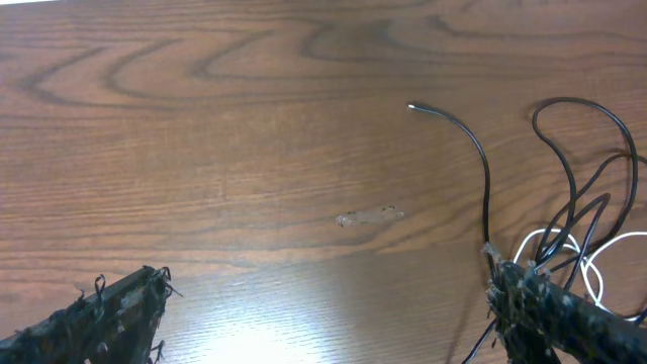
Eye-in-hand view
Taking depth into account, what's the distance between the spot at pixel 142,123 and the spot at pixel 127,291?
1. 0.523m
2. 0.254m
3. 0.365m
3. 0.365m
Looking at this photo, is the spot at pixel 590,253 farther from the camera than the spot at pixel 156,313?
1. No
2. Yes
2. Yes
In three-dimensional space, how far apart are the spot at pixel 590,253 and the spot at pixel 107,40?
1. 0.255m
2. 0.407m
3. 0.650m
3. 0.650m
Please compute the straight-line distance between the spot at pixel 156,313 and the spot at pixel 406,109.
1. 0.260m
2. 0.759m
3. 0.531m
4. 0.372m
4. 0.372m
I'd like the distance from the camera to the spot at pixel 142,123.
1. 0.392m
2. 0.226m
1. 0.392m
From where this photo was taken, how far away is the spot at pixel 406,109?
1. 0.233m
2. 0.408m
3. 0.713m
2. 0.408m
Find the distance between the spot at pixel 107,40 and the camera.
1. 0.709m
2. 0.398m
2. 0.398m
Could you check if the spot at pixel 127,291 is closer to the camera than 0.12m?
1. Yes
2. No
1. Yes
